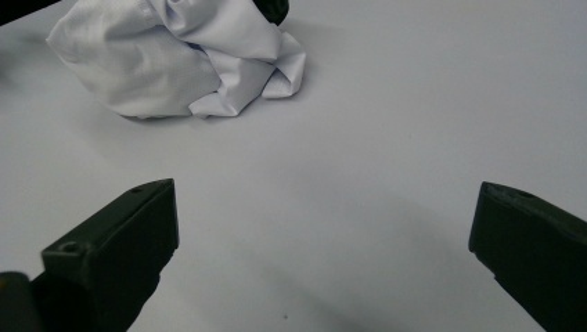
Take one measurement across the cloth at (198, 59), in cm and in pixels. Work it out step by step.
Real size ≈ 18.6 cm
Endpoints: (60, 59), (305, 59)
Apparent size = 305 - 60 = 245 px
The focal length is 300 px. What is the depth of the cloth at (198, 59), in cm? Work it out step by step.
Distance from the camera = focal length × real size / apparent size = 300 × 18.6 / 245 = 22.8 cm
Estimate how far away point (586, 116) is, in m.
0.188
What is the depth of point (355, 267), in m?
0.151
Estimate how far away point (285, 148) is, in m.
0.210
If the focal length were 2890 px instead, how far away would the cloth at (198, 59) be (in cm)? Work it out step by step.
Distance from the camera = focal length × real size / apparent size = 2890 × 18.6 / 245 = 219.4 cm
